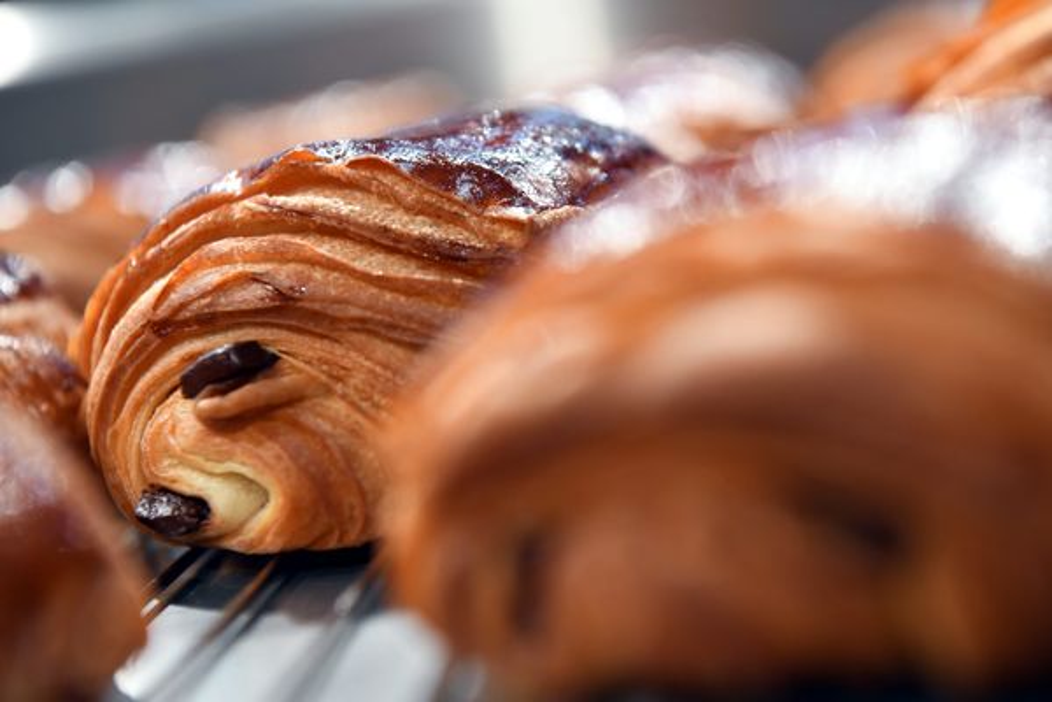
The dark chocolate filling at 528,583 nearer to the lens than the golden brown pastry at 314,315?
yes
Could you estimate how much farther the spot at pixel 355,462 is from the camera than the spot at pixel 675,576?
roughly 3.9 in
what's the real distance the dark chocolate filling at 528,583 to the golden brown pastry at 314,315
roughly 3.9 in
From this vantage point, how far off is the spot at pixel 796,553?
roughly 9.9 in
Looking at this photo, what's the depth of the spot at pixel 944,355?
roughly 9.7 in
